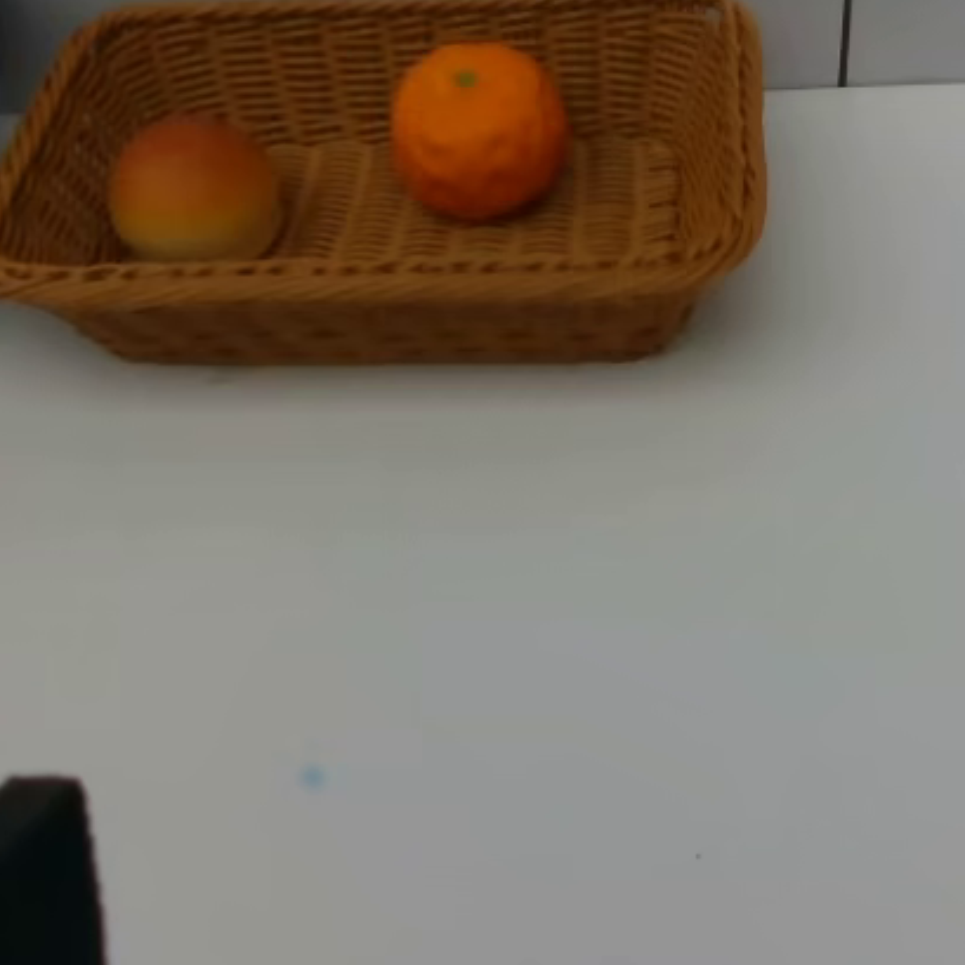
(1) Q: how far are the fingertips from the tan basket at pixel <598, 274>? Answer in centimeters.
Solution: 38.1 centimeters
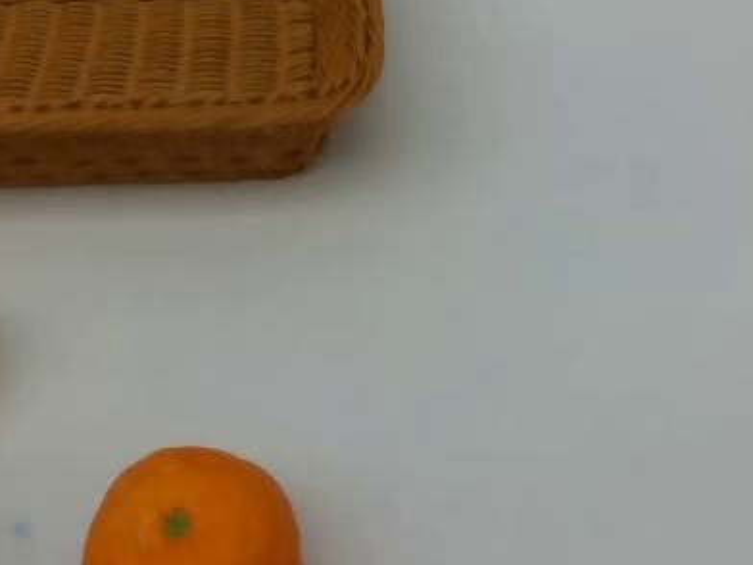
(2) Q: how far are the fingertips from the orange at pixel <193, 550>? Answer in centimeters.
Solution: 25.4 centimeters
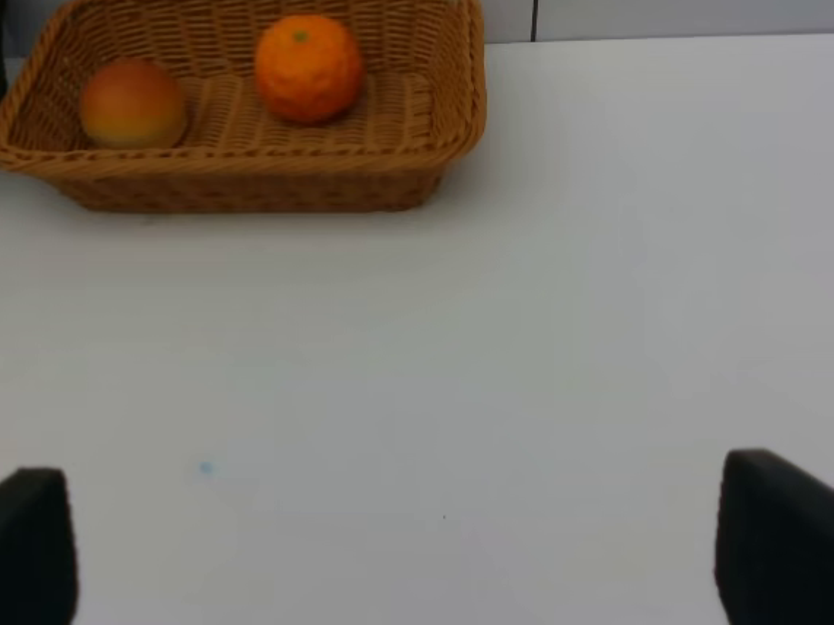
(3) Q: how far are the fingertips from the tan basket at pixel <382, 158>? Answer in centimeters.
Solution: 38.1 centimeters
